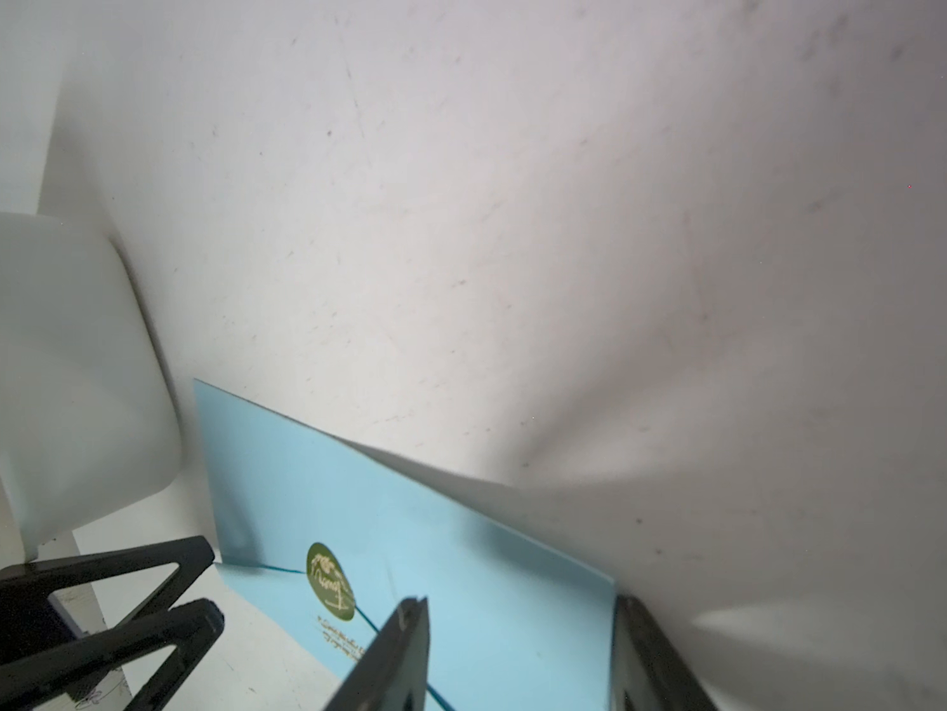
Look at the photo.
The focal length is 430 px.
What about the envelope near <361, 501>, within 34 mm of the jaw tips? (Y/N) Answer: N
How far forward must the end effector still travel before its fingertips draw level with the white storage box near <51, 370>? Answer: 4.1 in
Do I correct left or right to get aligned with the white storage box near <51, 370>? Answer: left
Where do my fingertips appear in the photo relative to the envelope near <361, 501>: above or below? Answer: below
